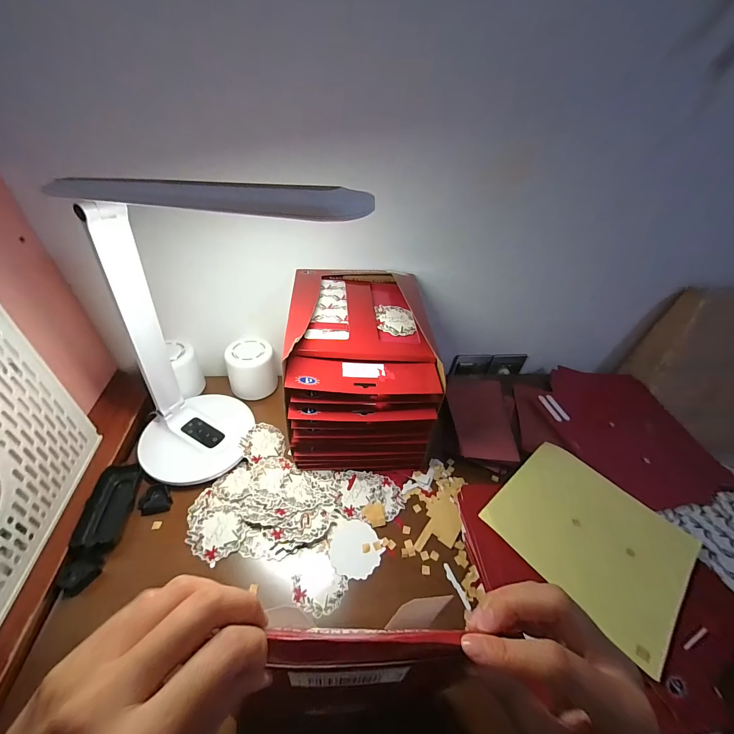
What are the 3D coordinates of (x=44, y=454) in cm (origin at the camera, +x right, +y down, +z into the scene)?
(-39.0, 10.6, 37.8)

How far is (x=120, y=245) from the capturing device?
1.056 feet

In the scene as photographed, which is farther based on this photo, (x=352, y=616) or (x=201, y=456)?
(x=201, y=456)

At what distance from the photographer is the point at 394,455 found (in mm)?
496

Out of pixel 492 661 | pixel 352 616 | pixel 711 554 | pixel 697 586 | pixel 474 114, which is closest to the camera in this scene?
pixel 492 661

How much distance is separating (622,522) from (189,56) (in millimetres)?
1120

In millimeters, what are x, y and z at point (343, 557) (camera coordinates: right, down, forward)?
(-31, 250, 413)

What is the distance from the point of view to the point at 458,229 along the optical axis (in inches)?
31.43

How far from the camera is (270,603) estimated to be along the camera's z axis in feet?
1.221

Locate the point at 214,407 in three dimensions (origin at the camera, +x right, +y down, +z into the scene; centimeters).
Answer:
(-26.0, 6.9, 53.7)

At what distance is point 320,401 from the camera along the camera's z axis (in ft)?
1.318

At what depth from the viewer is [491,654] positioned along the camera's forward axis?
0.163 metres

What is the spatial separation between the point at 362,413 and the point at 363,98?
766mm

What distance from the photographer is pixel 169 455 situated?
0.473 m

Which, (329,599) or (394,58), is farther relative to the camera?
(394,58)

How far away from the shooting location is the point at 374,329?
0.437m

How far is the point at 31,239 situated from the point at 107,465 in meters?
0.333

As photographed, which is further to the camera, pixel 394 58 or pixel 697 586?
pixel 394 58

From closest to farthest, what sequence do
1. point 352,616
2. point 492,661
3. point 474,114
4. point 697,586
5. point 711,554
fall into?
1. point 492,661
2. point 352,616
3. point 697,586
4. point 711,554
5. point 474,114

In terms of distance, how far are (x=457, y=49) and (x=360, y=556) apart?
3.099 feet

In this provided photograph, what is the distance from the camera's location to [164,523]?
42.4cm

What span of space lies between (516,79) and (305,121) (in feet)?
1.542

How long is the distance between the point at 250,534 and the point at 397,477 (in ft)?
0.737
